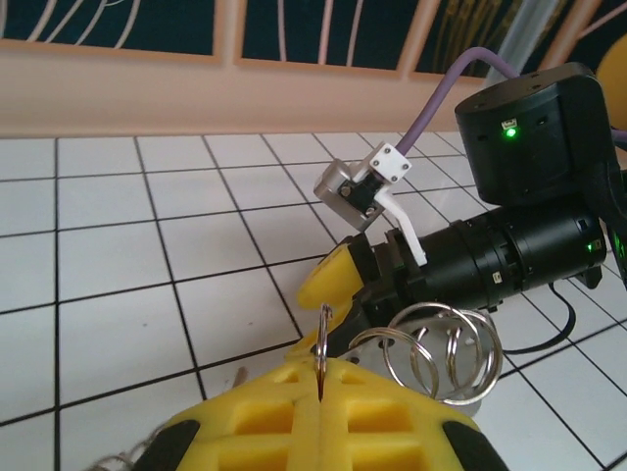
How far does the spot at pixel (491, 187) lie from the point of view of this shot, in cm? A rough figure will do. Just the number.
22

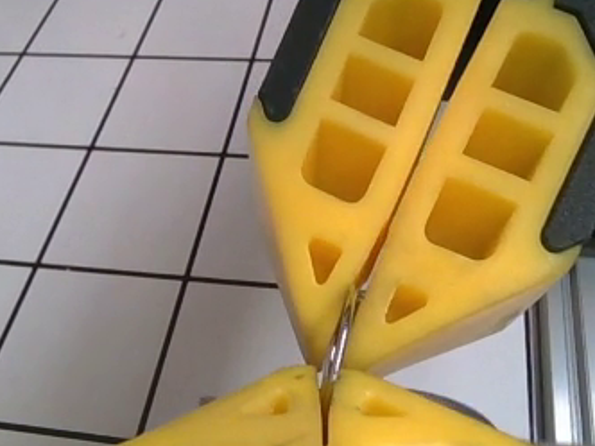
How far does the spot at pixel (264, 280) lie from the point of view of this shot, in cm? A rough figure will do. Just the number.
43

